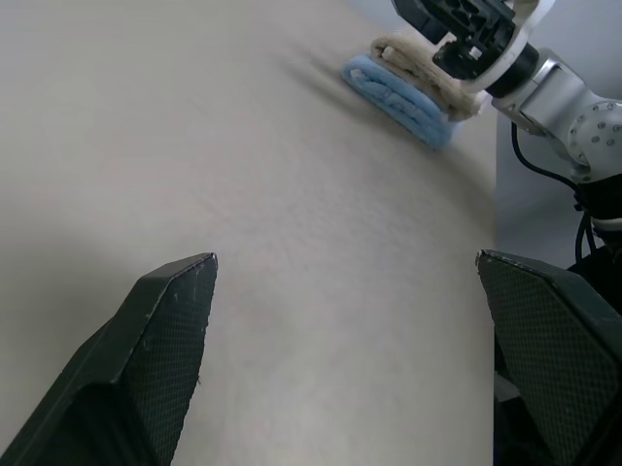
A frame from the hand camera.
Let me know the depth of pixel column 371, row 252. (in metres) 0.277 m.
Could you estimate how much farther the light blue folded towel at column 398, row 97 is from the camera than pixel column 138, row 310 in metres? 0.363 m.
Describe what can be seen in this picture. A mostly empty, pale surface fills much of the view, with a blue and a beige folded cloth stacked near its far edge. Another robot arm, white and grey with black parts, reaches in at the upper right. Two dark, textured gripper fingers show at the lower left and right.
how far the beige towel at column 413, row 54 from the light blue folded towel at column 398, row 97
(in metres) 0.046 m.
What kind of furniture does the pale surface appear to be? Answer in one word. Table
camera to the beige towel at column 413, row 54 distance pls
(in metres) 0.411 m.
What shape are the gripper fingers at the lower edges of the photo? They are wedge-shaped, with flat sides and angular edges.
